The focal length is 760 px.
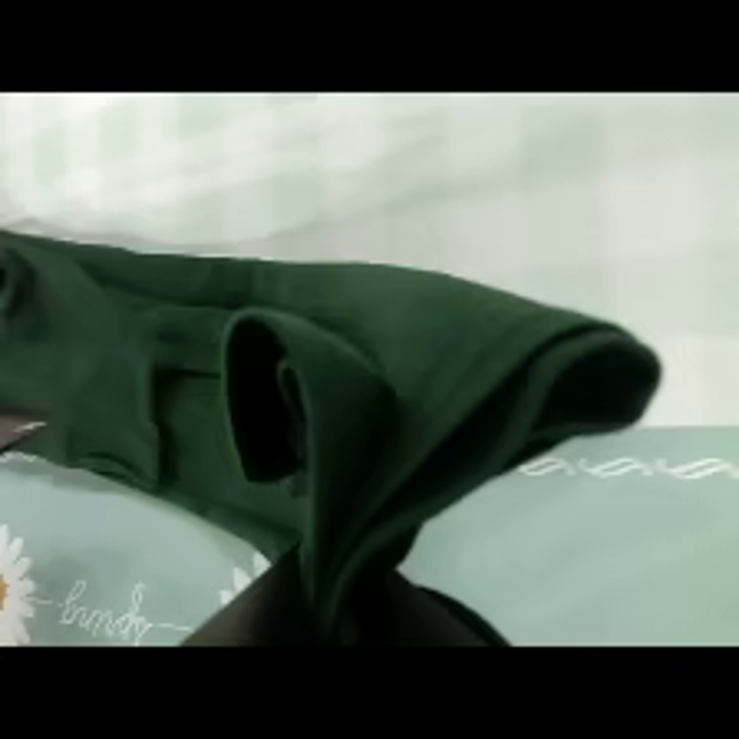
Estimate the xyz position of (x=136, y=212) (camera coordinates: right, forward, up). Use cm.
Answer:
(-13.0, 53.6, 14.0)

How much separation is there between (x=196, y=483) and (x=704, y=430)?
27.2cm

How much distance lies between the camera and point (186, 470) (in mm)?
453

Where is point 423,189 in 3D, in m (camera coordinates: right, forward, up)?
(0.056, 0.412, 0.120)

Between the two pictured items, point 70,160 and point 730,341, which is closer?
point 730,341

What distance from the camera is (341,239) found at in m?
0.441

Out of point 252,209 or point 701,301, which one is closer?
point 701,301

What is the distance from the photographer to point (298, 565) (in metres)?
0.173

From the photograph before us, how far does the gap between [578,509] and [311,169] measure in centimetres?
24.7

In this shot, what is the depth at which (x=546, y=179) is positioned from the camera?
37.4 cm

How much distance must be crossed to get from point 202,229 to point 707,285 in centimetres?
30.7

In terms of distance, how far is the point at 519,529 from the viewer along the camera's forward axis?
1.250ft

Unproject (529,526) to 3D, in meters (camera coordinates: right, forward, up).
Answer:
(0.104, 0.378, -0.058)

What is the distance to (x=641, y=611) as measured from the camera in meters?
0.349

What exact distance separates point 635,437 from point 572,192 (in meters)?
0.121

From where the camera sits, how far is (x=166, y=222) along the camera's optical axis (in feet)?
1.710

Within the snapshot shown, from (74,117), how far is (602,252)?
0.408 meters

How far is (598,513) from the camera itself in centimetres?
36.0

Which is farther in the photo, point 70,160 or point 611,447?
point 70,160

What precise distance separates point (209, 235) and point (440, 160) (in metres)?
0.168

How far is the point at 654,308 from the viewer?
347 mm
